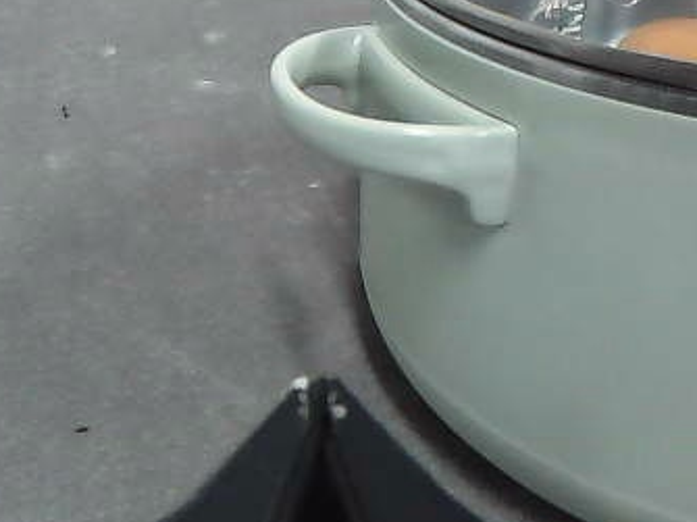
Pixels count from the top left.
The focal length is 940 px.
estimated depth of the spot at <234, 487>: 9.9 cm
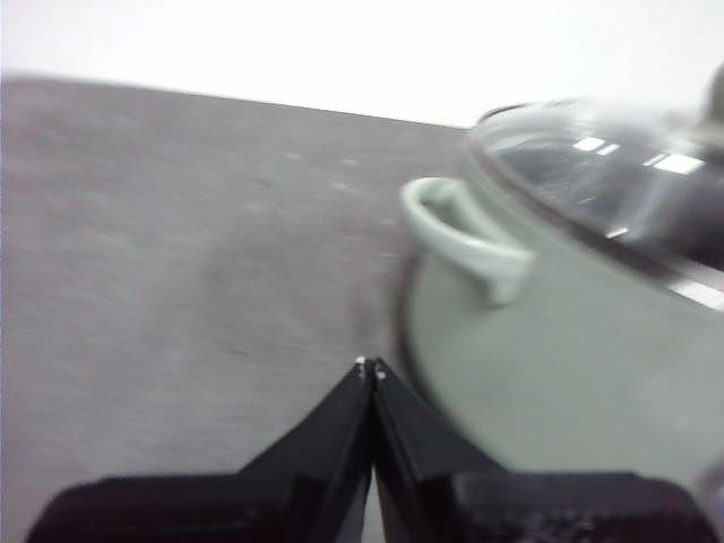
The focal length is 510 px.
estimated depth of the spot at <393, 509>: 9.4 cm
